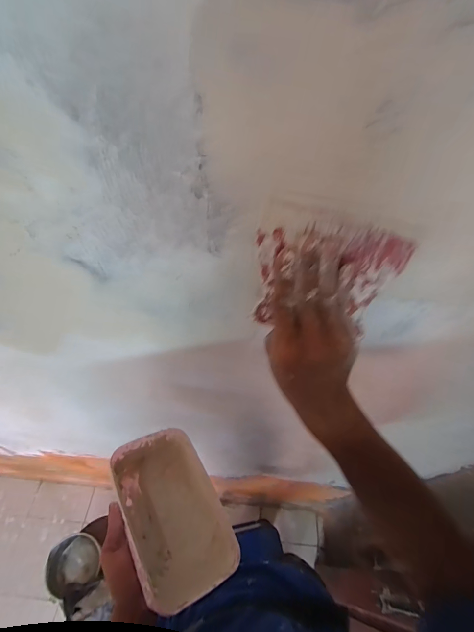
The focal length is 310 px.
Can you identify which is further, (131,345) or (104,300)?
(131,345)

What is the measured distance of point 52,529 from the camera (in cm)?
159.7

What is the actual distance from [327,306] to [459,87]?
14.9 centimetres

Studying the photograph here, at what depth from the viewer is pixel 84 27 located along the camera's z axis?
156 mm

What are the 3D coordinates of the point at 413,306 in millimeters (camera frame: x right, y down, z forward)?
(176, -10, 311)

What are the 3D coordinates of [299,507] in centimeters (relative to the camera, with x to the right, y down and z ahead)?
(34.1, 104.4, 170.3)

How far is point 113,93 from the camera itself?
17.8cm

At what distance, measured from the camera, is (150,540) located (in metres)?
0.411

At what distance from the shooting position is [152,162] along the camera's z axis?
209 mm

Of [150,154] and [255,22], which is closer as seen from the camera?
[255,22]

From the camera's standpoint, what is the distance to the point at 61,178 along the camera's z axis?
0.224 meters

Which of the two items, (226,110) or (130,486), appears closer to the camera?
(226,110)

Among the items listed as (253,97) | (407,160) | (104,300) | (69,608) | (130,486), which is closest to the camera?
(253,97)

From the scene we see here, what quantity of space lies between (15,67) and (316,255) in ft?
0.710

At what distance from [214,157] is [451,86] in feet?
0.446

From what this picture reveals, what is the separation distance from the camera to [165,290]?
1.043 ft

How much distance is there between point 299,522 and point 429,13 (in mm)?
1999

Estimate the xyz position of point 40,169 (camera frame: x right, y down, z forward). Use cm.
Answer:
(-13.9, -10.4, 22.1)

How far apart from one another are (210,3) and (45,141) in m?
0.131

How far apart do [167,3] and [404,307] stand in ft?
0.970

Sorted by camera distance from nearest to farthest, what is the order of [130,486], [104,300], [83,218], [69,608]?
[83,218] → [104,300] → [130,486] → [69,608]

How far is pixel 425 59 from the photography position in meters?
0.157

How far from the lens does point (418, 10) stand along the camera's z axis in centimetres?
14.3
